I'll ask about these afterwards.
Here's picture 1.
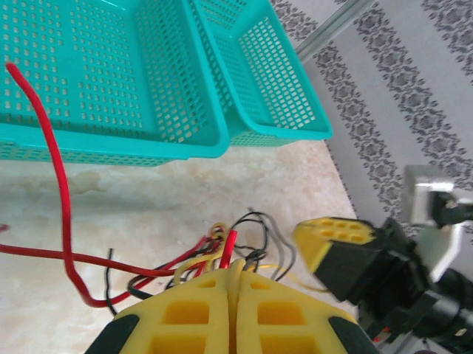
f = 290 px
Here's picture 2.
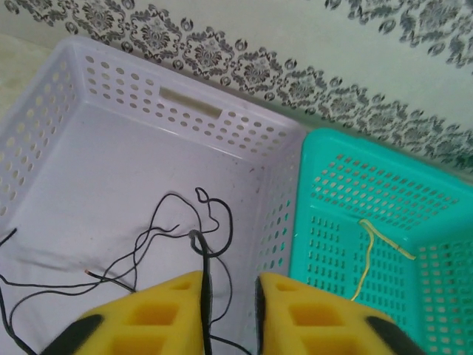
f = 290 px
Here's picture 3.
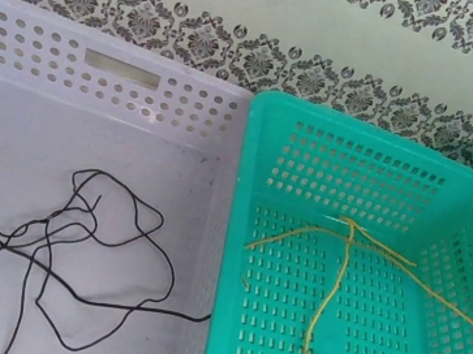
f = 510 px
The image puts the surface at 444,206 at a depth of 511 mm.
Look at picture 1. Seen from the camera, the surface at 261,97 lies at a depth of 610 mm.
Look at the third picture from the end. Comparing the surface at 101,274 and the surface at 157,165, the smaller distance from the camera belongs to the surface at 101,274.
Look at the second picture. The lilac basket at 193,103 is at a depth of 307 mm.
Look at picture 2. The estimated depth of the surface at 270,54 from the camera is 316 mm.
